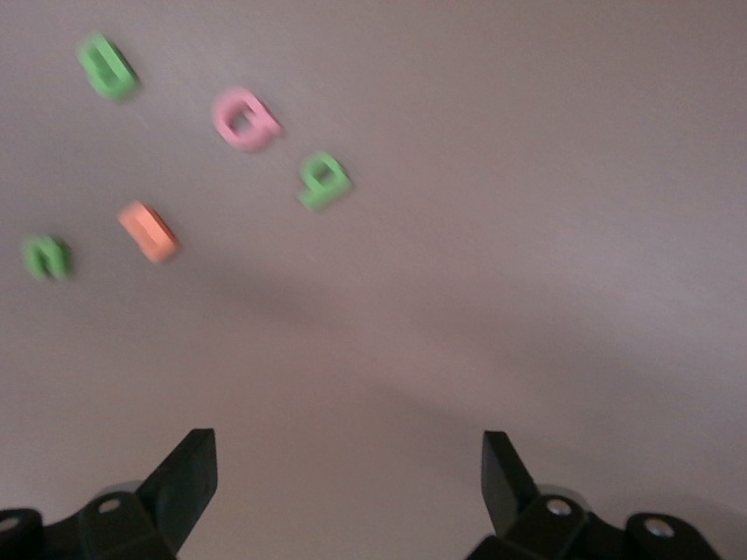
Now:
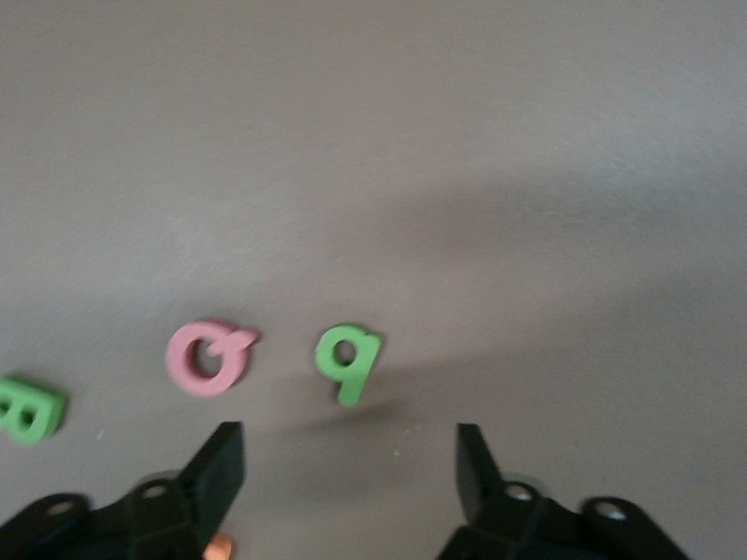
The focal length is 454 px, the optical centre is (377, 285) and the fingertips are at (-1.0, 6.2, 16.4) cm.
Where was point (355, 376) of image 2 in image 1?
[323, 195]
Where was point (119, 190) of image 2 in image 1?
out of view
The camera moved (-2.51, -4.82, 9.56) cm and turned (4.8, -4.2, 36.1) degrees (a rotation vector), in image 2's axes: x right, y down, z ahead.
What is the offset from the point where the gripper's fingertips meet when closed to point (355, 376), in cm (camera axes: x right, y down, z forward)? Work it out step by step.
Match in image 1: (323, 195)
Lens distortion: small
Without the rotation = (323, 195) rotated by (-4.8, 4.2, -36.1) degrees = (324, 270)
Parallax in y = 270 − 376 = -106 px
Pixels from centre = 270 − 285 = -15 px
Depth = (focal length × move down − pixels from centre × move ahead) / parallax = (454 × (-4.82) − (-15) × 9.56) / (-106) = (-2188.28 − (-143.4)) / (-106) = -2044.88 / (-106) = 19.3 cm
Right of the camera = (x − centre x) × depth / focal length = (355 − 377) × 19.3 / 454 = -0.9 cm
Down from the camera = (y − centre y) × depth / focal length = (376 − 285) × 19.3 / 454 = 3.9 cm
Offset = (right, down, depth) − fingertips = (-0.9, 3.9, 19.3) − (-1.0, 6.2, 16.4) = (0.1, -2.3, 2.9) cm
Between the fingers? no
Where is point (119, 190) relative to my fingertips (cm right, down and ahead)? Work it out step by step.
Match in image 1: out of view, so can't triangulate
Depth by eye ≈ 19.5 cm
Right of the camera = (x − centre x) × depth / focal length = (119 − 377) × 19.5 / 454 = -11.1 cm
Down from the camera = (y − centre y) × depth / focal length = (190 − 285) × 19.5 / 454 = -4.1 cm
Offset = (right, down, depth) − fingertips = (-11.1, -4.1, 19.5) − (-1.0, 6.2, 16.4) = (-10.1, -10.3, 3.1) cm
Between the fingers? no
